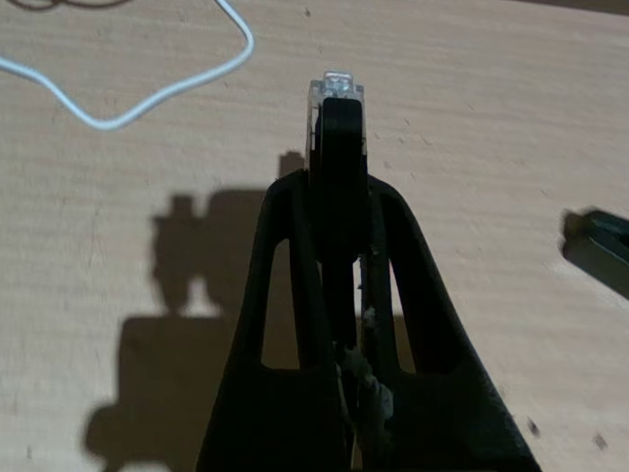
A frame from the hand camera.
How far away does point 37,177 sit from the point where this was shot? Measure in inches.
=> about 9.3 in
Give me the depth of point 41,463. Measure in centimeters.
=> about 20.5 cm
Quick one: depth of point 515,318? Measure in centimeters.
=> about 25.3 cm
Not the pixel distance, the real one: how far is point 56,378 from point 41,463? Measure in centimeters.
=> about 3.0 cm
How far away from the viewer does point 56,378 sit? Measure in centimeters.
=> about 21.4 cm
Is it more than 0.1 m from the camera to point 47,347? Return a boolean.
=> true
